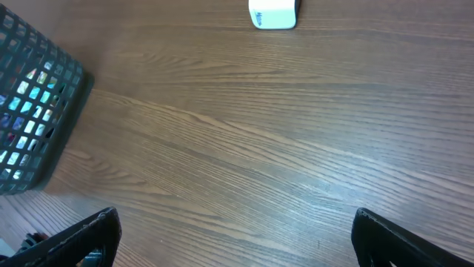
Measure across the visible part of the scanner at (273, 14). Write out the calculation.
Physical size ≈ 9.1 cm
Edges: (250, 14), (297, 14)
Size in pixels = 297 - 250 = 47 px
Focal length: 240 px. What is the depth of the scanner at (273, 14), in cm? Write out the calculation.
Depth = focal length * physical size / size in pixels = 240 * 9.1 / 47 = 46.5 cm
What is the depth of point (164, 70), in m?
0.570
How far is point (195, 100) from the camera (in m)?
0.507
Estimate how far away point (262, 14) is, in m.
0.464
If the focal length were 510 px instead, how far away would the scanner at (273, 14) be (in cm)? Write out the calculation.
Depth = focal length * physical size / size in pixels = 510 * 9.1 / 47 = 98.7 cm
